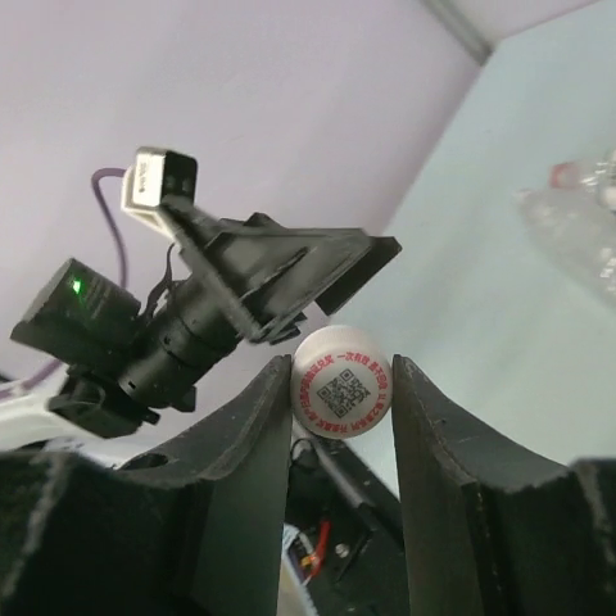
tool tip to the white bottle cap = 0.6 inches
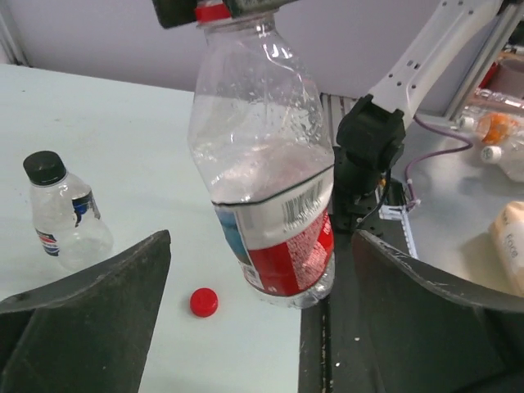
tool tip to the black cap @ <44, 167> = 9.4 inches
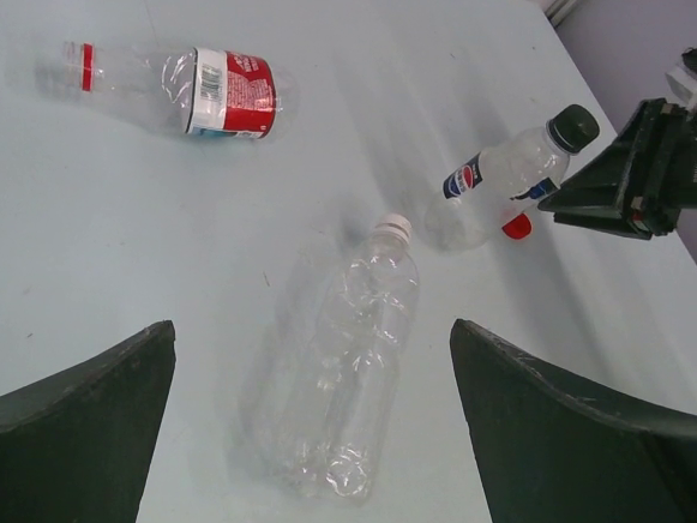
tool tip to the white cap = 8.9 inches
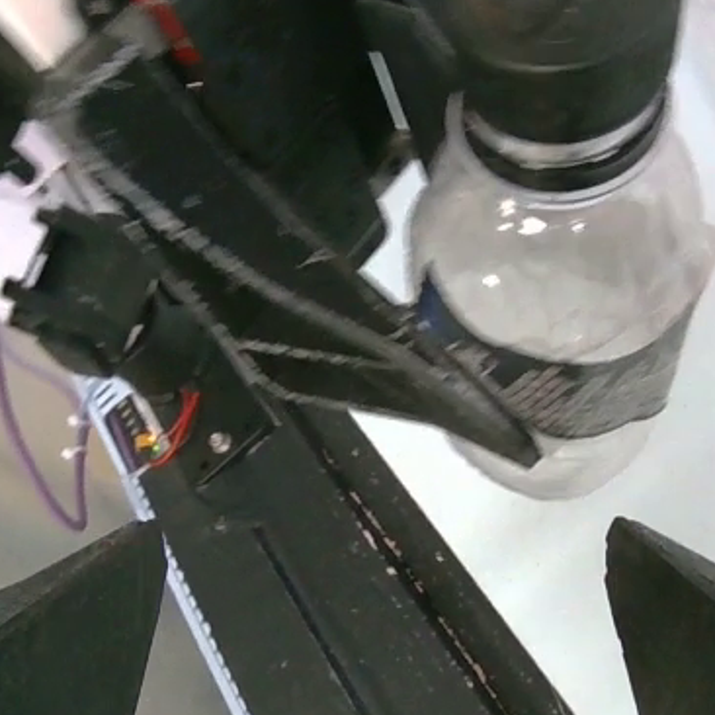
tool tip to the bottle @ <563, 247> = 2.5 inches
